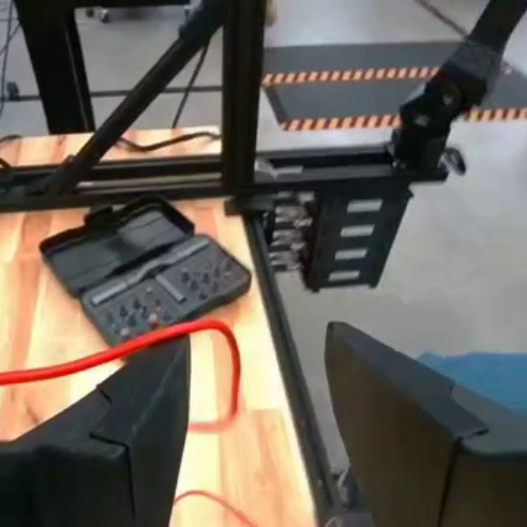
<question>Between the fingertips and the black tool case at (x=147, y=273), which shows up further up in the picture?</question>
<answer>The black tool case at (x=147, y=273)</answer>
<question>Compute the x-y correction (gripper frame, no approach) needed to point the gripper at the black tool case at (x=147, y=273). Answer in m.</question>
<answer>Left by 0.077 metres, then down by 0.115 metres</answer>
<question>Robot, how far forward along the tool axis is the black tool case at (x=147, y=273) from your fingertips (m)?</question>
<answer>0.358 metres</answer>
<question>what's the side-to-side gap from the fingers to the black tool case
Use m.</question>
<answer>Left by 0.077 metres</answer>
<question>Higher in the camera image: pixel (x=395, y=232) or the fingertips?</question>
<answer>Pixel (x=395, y=232)</answer>
